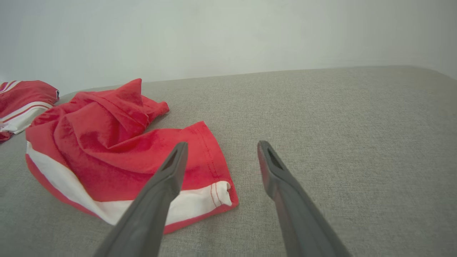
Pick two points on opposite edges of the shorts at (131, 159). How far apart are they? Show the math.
Physical span ≈ 18.5 cm
Opposite edges: (49, 191), (209, 130)
Apparent span = √((209 − 49)² + (191 − 130)²) = 171 px
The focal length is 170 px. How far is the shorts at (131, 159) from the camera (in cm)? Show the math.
Depth = focal length × physical span / apparent span = 170 × 18.5 / 171 = 18.4 cm
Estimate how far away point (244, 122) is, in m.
0.25
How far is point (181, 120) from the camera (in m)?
0.28
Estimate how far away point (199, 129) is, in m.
0.22
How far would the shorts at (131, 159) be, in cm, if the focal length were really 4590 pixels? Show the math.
Depth = focal length × physical span / apparent span = 4590 × 18.5 / 171 = 496.6 cm
